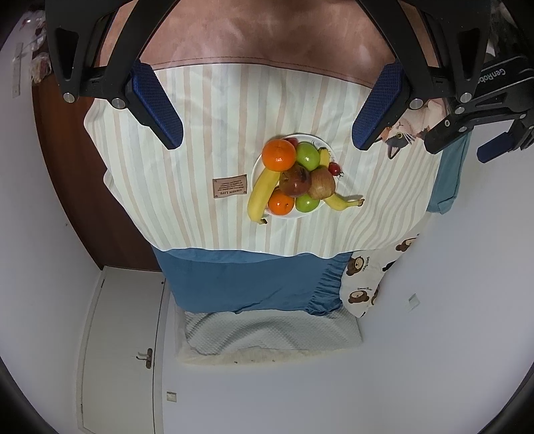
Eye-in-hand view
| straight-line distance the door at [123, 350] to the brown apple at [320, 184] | 190.4cm. |
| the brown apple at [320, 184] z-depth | 39.4cm. |
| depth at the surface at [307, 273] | 122.4cm. |
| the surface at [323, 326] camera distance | 145.4cm. |
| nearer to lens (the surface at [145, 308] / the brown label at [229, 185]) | The brown label at [229, 185]. |
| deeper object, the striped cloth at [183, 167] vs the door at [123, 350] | The door. |
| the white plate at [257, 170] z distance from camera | 41.2cm. |
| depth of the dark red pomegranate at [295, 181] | 37.2cm. |
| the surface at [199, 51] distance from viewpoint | 24.9cm. |
